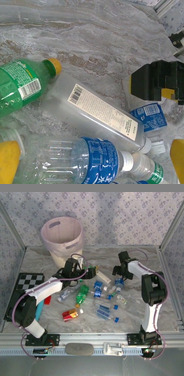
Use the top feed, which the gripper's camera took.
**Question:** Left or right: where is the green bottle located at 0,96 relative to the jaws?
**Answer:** left

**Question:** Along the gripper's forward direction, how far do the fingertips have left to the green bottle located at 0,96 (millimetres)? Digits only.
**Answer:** 81

